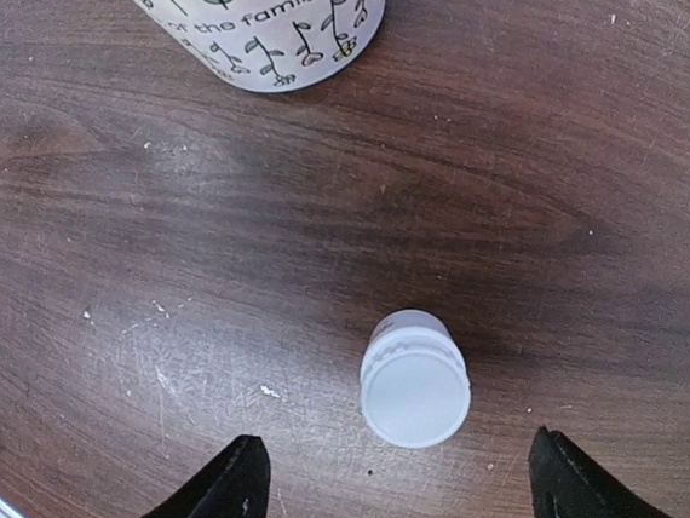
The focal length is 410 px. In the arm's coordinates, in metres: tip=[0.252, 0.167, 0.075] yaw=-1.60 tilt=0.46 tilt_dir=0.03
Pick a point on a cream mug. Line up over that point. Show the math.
Cream mug: pixel (274, 21)
Where the gripper would land: (399, 444)
Offset right in the image: about -0.033 m
Offset up in the image: about 0.118 m
Image right, in the arm's axes = (cos(yaw), sin(yaw)) = (cos(-1.60), sin(-1.60)) = (-0.029, -1.000)
Image up, in the arm's axes = (-sin(yaw), cos(yaw)) = (1.000, -0.029)
Move = offset right * image right + offset up * image up = -0.033 * (-0.029, -1.000) + 0.118 * (1.000, -0.029) = (0.119, 0.030) m
Target = tip + move = (0.252, 0.167) + (0.119, 0.030) = (0.371, 0.197) m
Length of the move = sqrt(0.119^2 + 0.030^2) = 0.123 m
Lined up before moving (within 0.02 m)? 0.123 >= 0.02, so no
